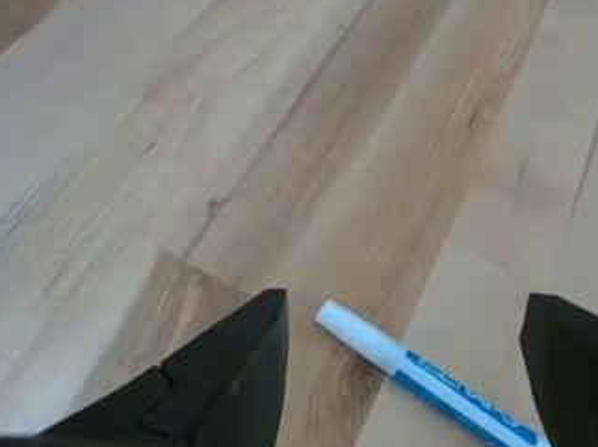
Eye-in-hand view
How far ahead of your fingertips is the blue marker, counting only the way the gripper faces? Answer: Approximately 6 cm.
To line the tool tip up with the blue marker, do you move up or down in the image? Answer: Down.
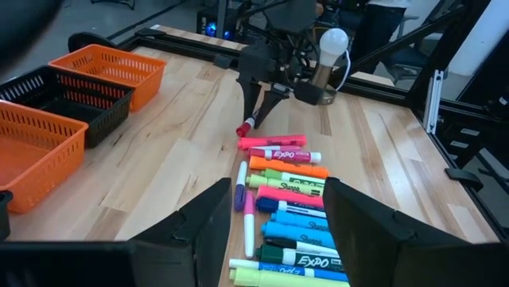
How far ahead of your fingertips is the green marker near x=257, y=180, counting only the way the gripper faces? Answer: Approximately 22 cm.
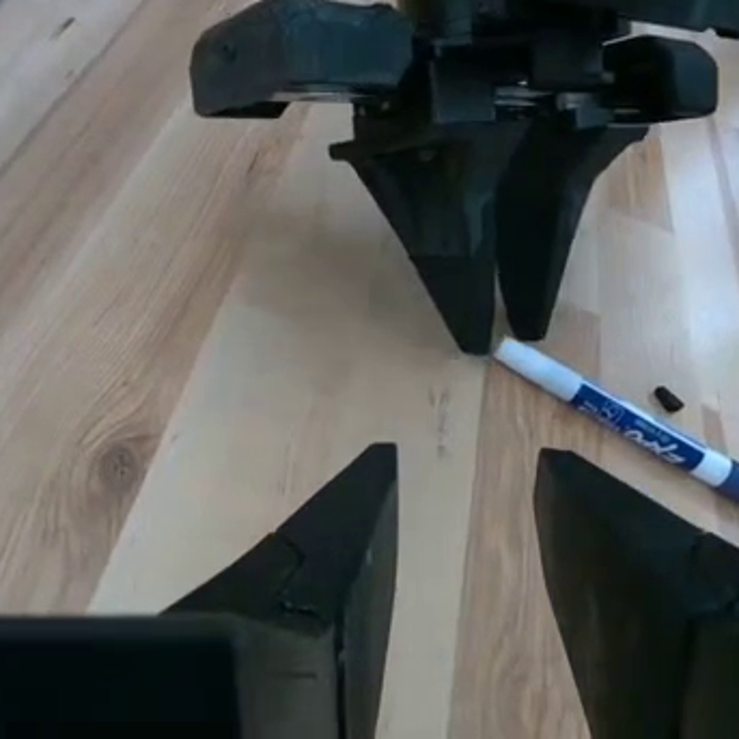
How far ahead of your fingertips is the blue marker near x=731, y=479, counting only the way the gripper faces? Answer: Approximately 11 cm.
